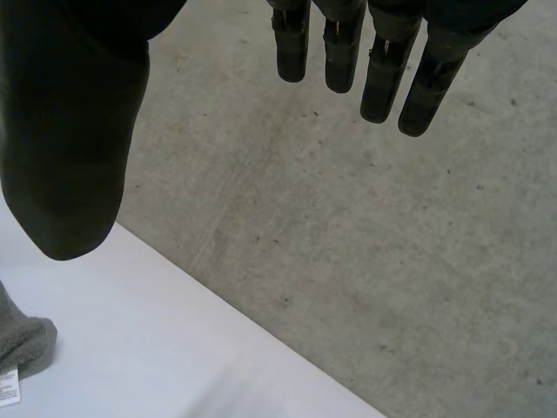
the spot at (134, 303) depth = 22.8 in
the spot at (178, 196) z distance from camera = 29.8 in
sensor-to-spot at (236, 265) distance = 28.4 in
